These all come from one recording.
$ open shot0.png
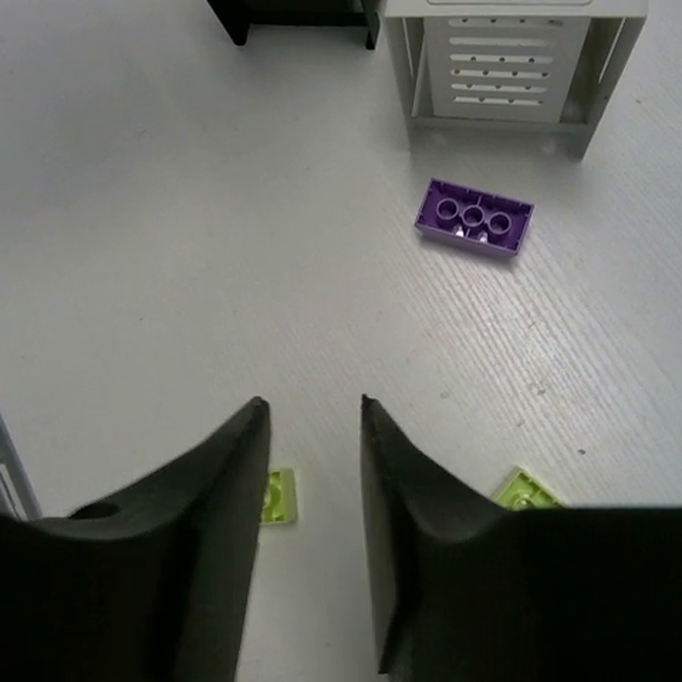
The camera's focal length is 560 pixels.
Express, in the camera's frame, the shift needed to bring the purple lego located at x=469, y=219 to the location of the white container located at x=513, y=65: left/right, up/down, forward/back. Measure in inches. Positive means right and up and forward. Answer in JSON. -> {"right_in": 0.3, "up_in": 2.5, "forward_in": -2.6}
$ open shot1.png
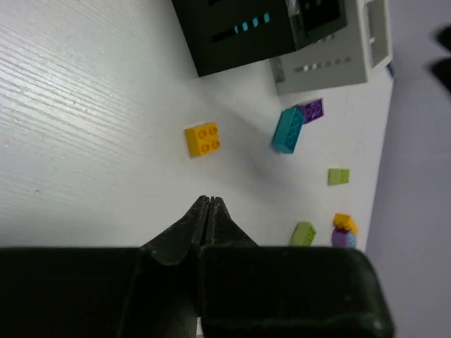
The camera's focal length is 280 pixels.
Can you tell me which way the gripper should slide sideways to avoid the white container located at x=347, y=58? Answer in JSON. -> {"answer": "left"}
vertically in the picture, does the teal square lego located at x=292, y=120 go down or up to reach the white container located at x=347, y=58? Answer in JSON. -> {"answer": "up"}
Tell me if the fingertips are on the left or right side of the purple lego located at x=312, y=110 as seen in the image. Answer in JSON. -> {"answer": "left"}
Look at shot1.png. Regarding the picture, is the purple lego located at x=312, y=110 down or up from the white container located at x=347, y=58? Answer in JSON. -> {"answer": "down"}
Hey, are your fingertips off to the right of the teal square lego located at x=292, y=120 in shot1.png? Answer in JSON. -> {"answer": false}
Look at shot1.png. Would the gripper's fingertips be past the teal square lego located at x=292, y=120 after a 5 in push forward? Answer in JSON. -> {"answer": false}
